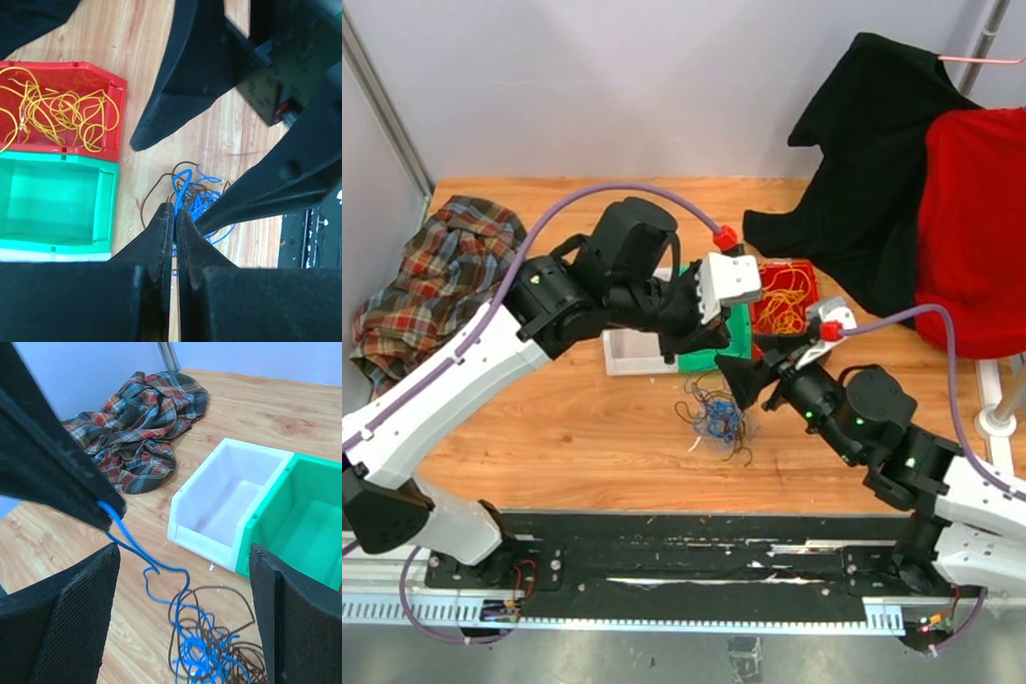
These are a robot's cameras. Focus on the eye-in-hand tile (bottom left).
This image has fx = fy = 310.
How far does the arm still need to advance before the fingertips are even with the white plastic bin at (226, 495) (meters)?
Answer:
0.276 m
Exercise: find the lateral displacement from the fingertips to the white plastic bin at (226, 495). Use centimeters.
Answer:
5.4 cm to the right
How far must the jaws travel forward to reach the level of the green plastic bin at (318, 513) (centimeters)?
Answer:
20.6 cm
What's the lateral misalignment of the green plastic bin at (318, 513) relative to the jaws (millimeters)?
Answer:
183 mm to the right
